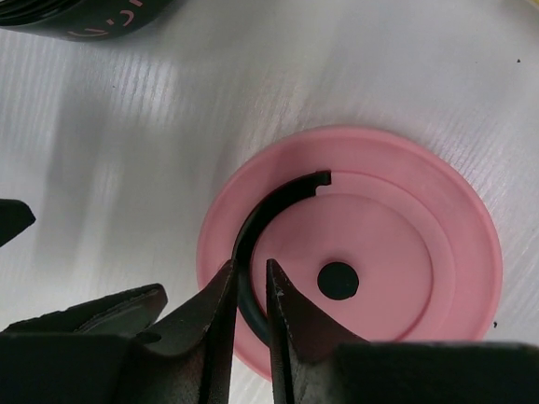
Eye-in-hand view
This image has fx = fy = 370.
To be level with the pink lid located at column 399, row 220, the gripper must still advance 0.4 in.
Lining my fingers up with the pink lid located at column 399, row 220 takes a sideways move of 2.3 in to the right.
